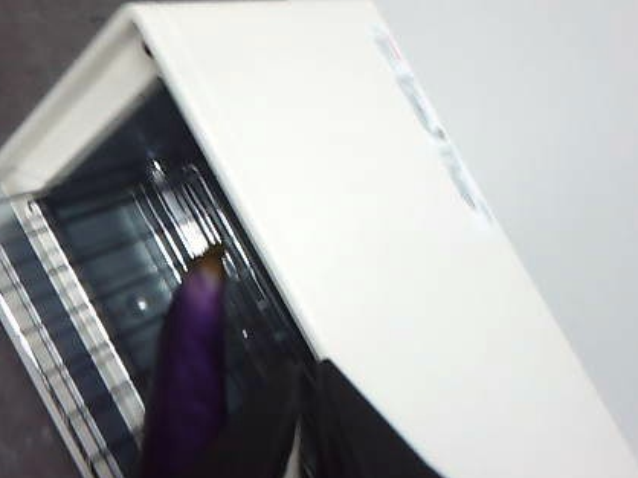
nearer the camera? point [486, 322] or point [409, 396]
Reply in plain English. Point [409, 396], it seems.
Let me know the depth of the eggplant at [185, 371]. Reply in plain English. Around 13.6 inches.
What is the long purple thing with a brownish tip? Probably an eggplant
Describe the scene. A tilted, blurry view shows a white box-like appliance with a dark interior and shiny metal bars, probably a toaster oven. A long purple object, likely an eggplant, is in front of it, near the dark gripper fingers at the bottom. The background is pale at the upper right and dark at the left.
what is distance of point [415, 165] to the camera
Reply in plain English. The depth is 15.7 inches.
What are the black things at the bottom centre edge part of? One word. Gripper
